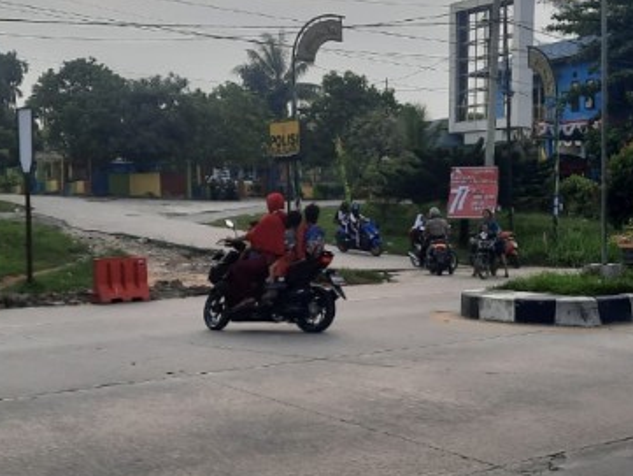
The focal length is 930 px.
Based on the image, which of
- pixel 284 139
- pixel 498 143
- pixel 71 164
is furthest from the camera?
pixel 71 164

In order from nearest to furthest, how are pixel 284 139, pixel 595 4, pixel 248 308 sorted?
pixel 248 308, pixel 284 139, pixel 595 4

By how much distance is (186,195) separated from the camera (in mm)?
50536

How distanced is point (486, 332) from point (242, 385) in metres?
3.61

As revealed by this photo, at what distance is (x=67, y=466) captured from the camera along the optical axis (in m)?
4.83

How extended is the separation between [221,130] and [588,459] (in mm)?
45748

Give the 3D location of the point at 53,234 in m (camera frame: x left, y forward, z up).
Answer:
(5.61, 20.10, 0.07)

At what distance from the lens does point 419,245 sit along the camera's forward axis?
66.0ft

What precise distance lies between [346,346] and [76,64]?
151 feet

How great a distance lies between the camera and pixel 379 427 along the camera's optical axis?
5.59 m

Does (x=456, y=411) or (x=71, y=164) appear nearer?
(x=456, y=411)

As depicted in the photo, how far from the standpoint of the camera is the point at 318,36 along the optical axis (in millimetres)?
22111

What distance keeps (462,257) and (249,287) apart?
42.0 feet

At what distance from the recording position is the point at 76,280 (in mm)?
15082

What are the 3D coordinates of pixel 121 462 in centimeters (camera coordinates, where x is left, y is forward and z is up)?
(101, 489, -117)

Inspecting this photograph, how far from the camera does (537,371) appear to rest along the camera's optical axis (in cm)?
742

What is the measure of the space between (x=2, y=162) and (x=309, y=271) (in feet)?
128

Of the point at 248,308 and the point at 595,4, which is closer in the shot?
the point at 248,308

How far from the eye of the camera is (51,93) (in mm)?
52281

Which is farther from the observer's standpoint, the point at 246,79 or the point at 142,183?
the point at 246,79

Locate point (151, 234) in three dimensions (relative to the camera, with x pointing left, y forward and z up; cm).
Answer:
(395, 2253, 8)

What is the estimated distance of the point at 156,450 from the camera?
16.8 ft

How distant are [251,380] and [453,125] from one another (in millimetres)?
45008
